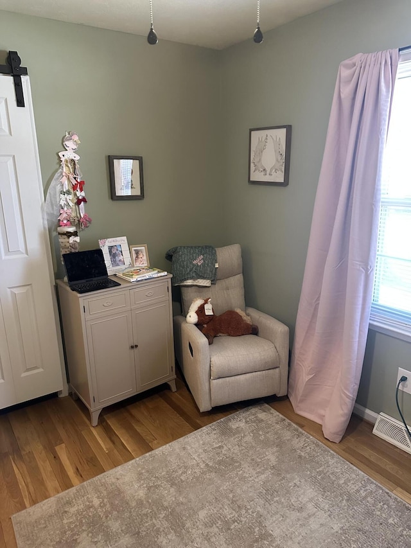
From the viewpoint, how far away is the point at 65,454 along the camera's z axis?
2273mm

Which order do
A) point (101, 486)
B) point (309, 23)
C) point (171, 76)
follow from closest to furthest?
point (101, 486) → point (309, 23) → point (171, 76)

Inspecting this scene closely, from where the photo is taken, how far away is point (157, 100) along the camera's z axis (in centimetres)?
290

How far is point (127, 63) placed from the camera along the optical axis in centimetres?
272

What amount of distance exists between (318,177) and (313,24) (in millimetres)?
922

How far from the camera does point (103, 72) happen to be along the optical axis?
104 inches

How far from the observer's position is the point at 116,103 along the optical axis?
2723 mm

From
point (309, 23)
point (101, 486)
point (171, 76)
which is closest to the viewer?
point (101, 486)

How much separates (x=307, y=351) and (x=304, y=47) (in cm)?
196

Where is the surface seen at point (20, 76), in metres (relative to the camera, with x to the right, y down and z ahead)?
(-1.08, -1.15, 2.28)

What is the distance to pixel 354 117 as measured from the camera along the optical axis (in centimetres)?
211

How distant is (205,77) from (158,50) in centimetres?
44

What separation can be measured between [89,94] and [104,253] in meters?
1.06

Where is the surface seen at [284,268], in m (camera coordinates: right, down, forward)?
(0.59, -0.04, 2.91)

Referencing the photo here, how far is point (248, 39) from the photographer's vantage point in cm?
286

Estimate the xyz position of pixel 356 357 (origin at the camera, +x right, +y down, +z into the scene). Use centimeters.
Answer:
(88, 48, 227)

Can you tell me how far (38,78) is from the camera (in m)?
2.41

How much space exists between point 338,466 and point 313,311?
900mm

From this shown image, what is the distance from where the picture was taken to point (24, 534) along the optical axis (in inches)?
70.0

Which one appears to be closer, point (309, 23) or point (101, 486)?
point (101, 486)

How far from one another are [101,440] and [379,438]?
169cm

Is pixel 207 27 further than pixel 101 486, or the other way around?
pixel 207 27
